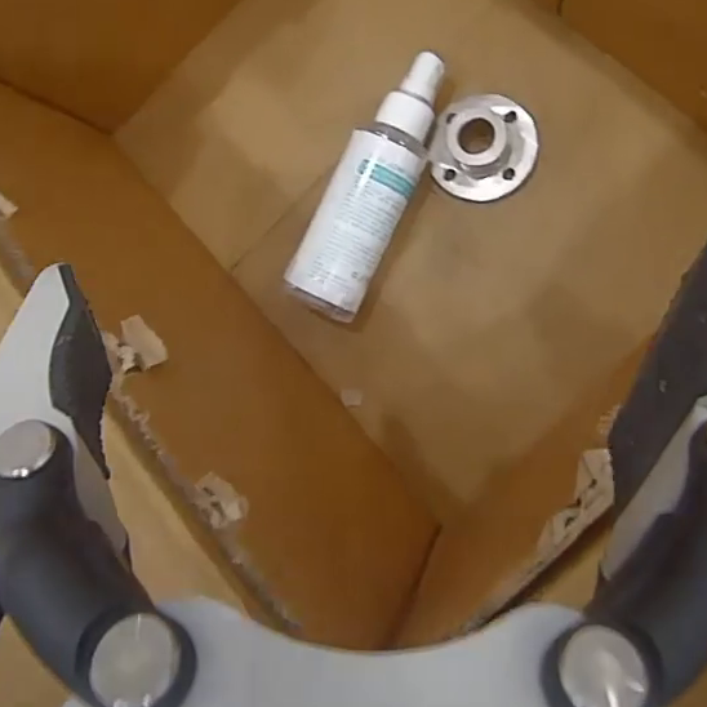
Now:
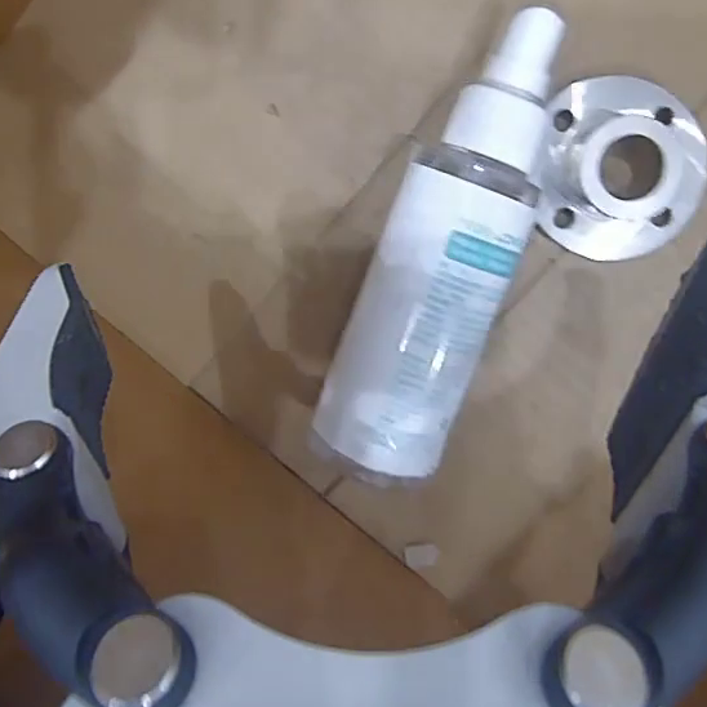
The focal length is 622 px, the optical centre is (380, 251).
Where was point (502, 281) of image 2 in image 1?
[396, 195]
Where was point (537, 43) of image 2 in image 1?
[426, 71]
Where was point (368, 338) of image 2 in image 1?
[318, 222]
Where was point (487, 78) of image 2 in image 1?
[400, 88]
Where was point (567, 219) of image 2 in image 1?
[451, 175]
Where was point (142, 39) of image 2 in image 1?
[234, 79]
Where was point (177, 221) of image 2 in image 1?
[237, 174]
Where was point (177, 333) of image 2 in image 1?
[227, 238]
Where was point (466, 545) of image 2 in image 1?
[381, 391]
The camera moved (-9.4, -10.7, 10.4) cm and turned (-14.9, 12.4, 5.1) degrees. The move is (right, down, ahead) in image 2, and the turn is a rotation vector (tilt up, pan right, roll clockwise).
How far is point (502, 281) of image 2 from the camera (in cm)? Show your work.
In image 1: (396, 195)
Lens distortion: small
Without the rotation = (396, 195) rotated by (14.9, -12.4, -5.1) degrees = (243, 26)
Shift in x = 243 − 502 = -259 px
Pixels from centre = 243 − 380 = -137 px
Depth = (focal length × move right − pixels from centre × move ahead) ÷ shift = (622 × (-9.4) − (-137) × 10.4) ÷ (-259) = (-5846.8 − (-1424.8)) ÷ (-259) = -4422 ÷ (-259) = 17.1 cm
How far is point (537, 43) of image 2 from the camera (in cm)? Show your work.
In image 1: (426, 71)
Lens distortion: small
Without the rotation = (426, 71) rotated by (14.9, -12.4, -5.1) degrees = (261, -125)
Shift in x = 261 − 537 = -276 px
Pixels from centre = 261 − 380 = -119 px
Depth = (focal length × move right − pixels from centre × move ahead) ÷ shift = (622 × (-9.4) − (-119) × 10.4) ÷ (-276) = (-5846.8 − (-1237.6)) ÷ (-276) = -4609.2 ÷ (-276) = 16.7 cm
